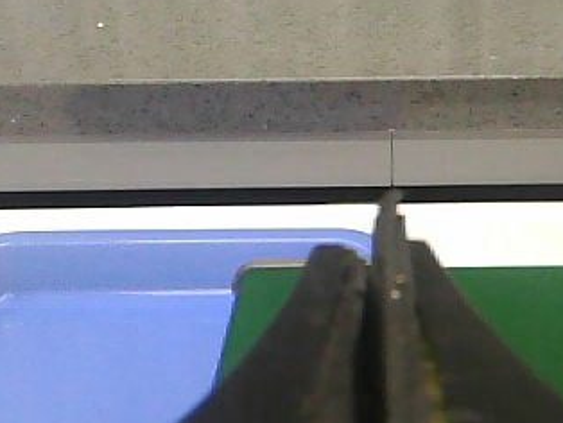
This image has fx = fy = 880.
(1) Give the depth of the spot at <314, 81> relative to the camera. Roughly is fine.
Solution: 58 cm
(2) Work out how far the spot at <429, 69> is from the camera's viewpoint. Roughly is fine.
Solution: 58 cm
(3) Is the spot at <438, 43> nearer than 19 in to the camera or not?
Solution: No
